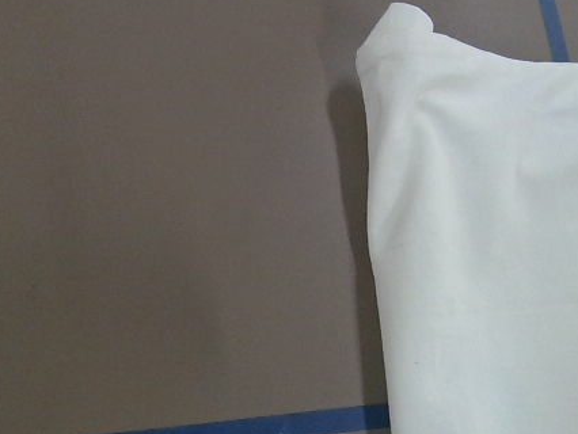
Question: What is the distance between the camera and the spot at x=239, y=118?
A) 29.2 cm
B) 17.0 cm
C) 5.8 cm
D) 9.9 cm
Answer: A) 29.2 cm

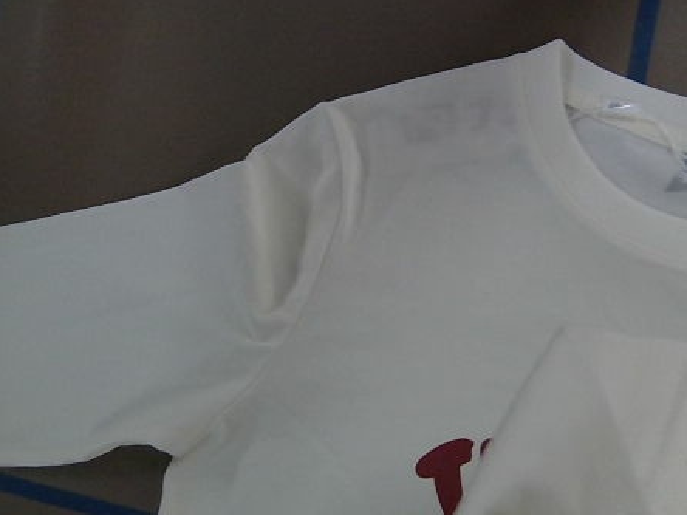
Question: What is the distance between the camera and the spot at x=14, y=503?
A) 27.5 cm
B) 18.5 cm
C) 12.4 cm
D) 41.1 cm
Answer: D) 41.1 cm

